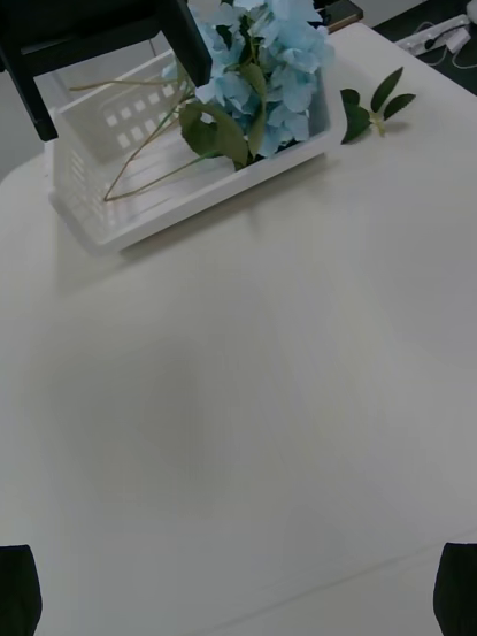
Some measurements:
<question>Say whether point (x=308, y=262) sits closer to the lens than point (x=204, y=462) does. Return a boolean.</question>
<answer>False</answer>
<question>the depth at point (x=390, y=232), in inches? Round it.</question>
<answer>About 19 inches.</answer>
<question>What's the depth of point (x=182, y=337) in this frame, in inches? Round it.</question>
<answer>About 19 inches.</answer>
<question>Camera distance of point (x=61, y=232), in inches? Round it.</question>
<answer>About 28 inches.</answer>
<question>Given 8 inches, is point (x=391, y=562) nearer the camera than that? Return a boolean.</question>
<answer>False</answer>
